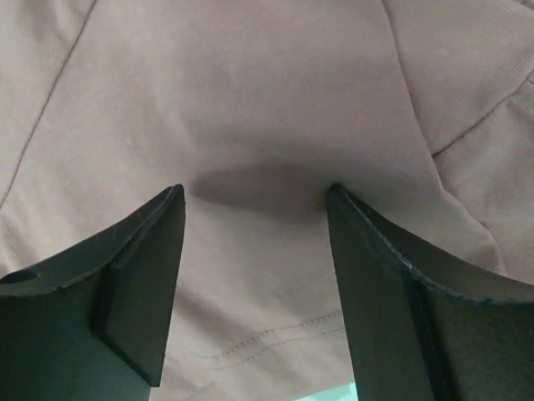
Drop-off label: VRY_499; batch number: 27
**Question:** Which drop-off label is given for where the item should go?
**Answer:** The drop-off label given is VRY_499.

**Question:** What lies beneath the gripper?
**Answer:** A greyish-tan piece of fabric with seams lies beneath the gripper.

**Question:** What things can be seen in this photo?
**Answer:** Two dark gripper fingers, a greyish-tan stitched cloth that looks like a garment, and a small patch of light teal at the bottom edge.

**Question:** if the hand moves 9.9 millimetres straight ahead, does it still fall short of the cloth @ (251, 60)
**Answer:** yep

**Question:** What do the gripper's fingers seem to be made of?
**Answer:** Dark plastic

